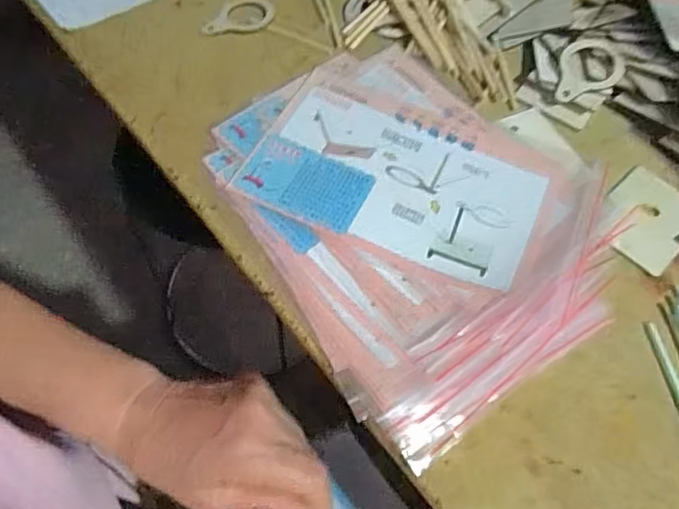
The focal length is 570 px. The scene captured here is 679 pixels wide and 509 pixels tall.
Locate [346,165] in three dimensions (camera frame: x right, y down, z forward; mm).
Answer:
(5, -67, 422)

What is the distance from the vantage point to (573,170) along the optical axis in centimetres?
43.0

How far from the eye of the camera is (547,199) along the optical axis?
411 millimetres

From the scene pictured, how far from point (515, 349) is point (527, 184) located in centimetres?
14.2

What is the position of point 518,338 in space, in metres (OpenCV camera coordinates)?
(0.107, 0.050, 0.339)

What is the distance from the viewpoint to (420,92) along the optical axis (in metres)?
0.464

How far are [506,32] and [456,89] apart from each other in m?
0.079

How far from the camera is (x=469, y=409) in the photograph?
321 millimetres

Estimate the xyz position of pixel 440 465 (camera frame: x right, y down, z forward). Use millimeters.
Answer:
(56, 117, 314)

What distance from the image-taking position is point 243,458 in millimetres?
306

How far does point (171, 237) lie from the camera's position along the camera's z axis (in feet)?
4.516

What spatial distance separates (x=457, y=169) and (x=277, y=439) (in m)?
0.236

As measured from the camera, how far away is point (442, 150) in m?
0.433

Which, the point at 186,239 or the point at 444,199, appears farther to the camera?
the point at 186,239

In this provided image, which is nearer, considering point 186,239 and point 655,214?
point 655,214

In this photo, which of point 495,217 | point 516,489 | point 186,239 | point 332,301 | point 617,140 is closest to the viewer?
point 516,489

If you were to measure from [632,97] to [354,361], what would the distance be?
0.321 m

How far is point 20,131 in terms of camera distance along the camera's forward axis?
1581mm

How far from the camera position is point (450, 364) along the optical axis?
1.087 feet

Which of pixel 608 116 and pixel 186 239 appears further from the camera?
pixel 186 239

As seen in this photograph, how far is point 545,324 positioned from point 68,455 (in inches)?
11.68

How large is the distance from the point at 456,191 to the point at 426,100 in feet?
0.305

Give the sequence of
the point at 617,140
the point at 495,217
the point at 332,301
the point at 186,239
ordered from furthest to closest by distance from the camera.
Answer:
the point at 186,239
the point at 617,140
the point at 495,217
the point at 332,301
